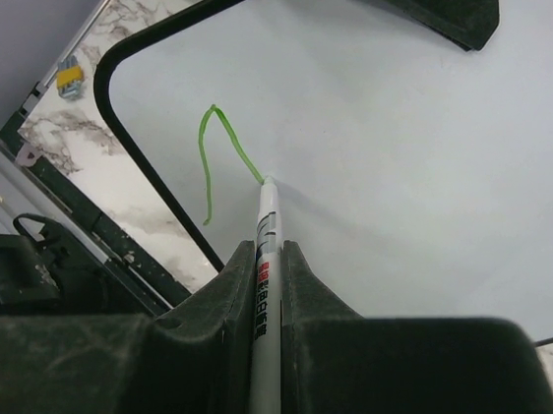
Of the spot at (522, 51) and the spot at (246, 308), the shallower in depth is the spot at (246, 308).
